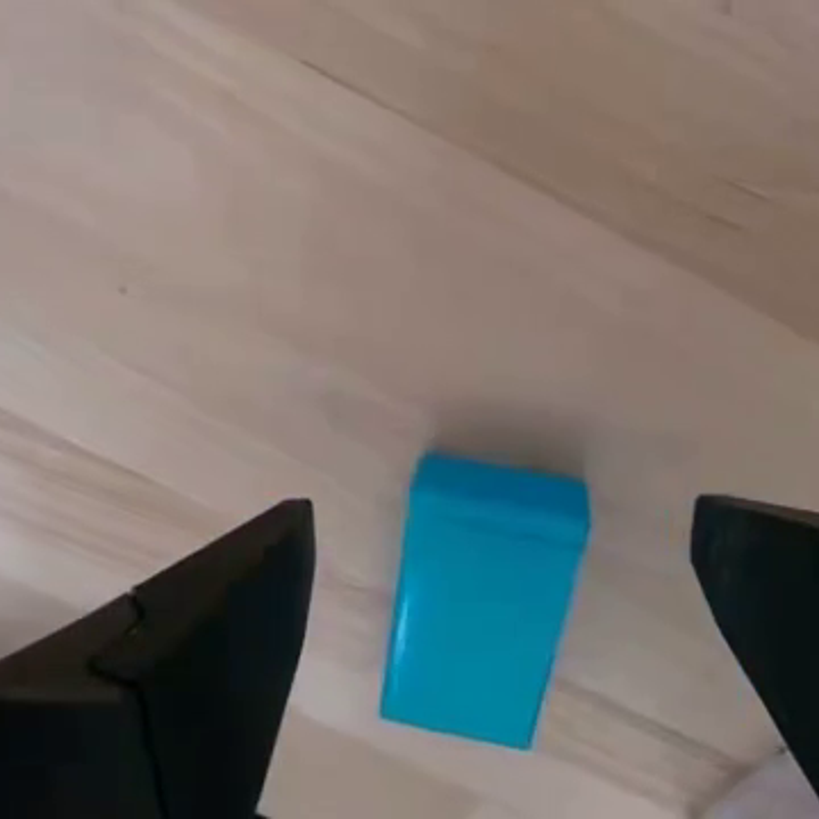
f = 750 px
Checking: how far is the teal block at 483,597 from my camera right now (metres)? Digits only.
0.147
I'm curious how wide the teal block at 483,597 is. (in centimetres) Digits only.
3.4
